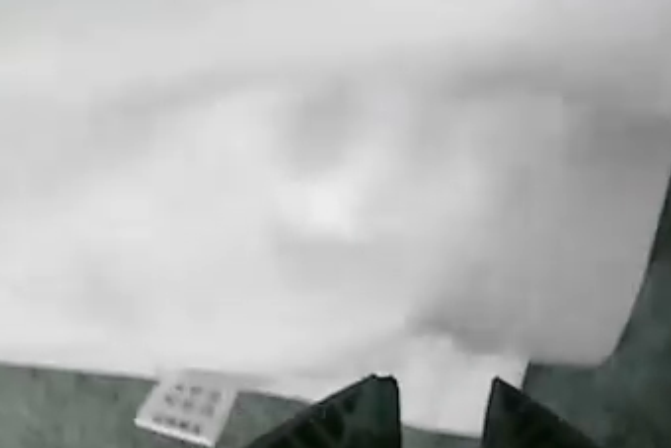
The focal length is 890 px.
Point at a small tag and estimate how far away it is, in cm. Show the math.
Position in the image: (188, 407)
Edges: (153, 392), (228, 417)
Span in pixels = √((228 - 153)² + (417 - 392)²) = 79 px
Real span ≈ 1.4 cm
Depth = focal length × real span / span in pixels = 890 × 1.4 / 79 = 15.8 cm
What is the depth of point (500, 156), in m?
0.14
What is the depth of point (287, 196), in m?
0.14
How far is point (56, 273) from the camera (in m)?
0.16
